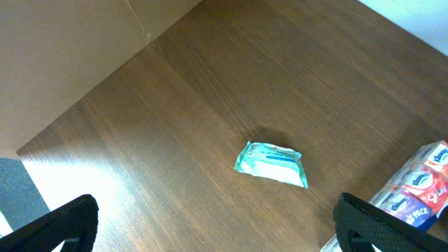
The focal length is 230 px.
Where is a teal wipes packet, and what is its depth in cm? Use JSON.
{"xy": [269, 161], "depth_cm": 38.8}
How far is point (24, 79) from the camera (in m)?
0.40
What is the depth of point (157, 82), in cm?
51.1
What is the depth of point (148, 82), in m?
0.51
